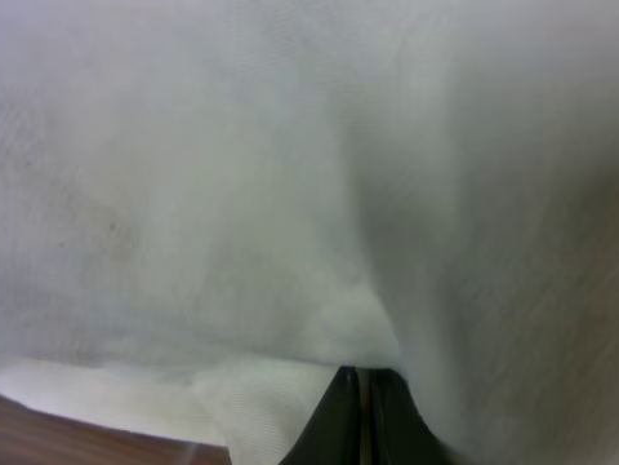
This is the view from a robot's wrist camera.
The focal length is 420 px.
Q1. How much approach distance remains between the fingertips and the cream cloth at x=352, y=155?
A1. approximately 3.9 cm

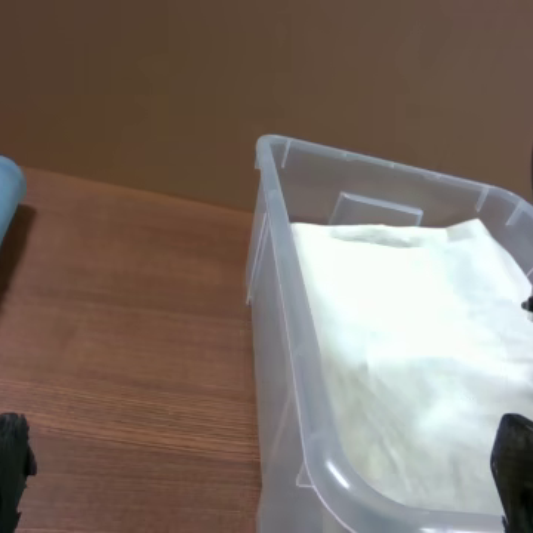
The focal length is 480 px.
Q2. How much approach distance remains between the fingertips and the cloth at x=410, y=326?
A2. approximately 23.9 cm

